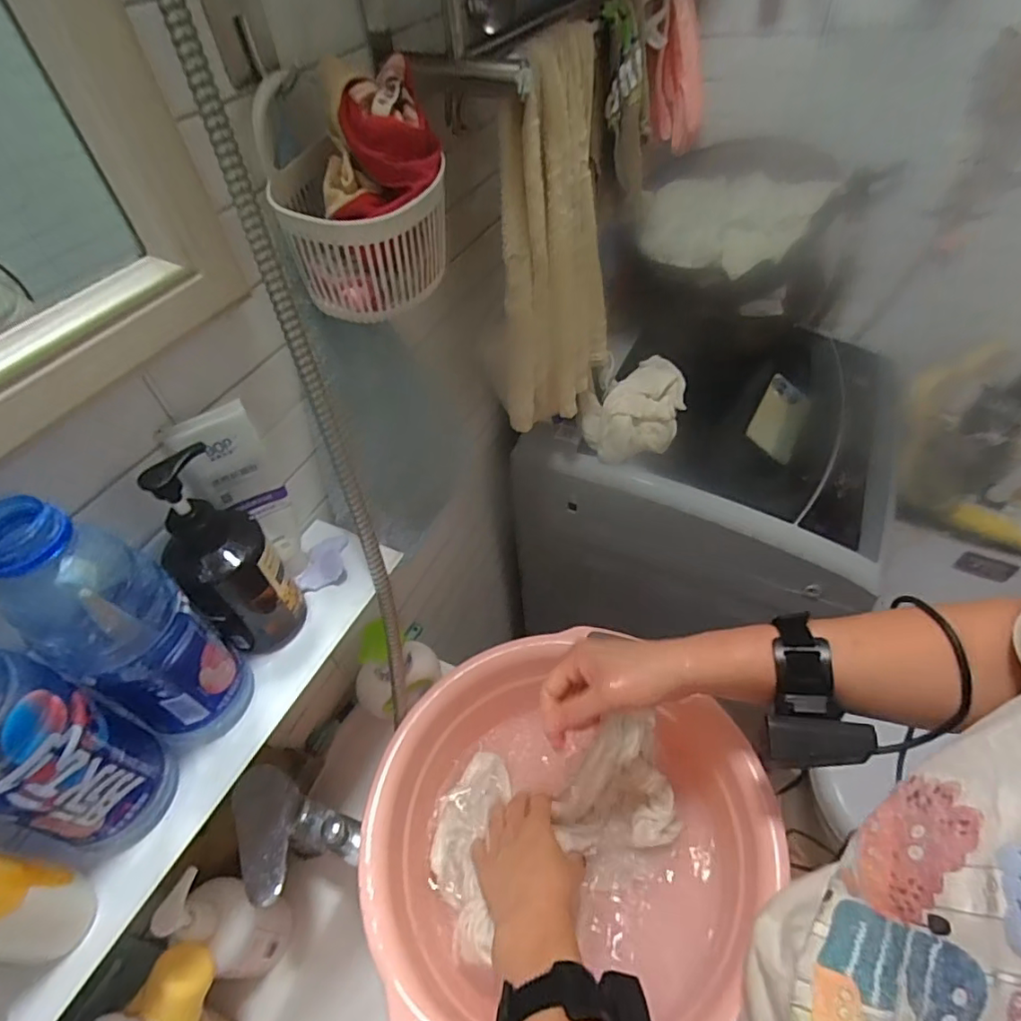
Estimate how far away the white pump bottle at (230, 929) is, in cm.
47.4
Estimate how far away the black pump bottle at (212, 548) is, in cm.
39.9
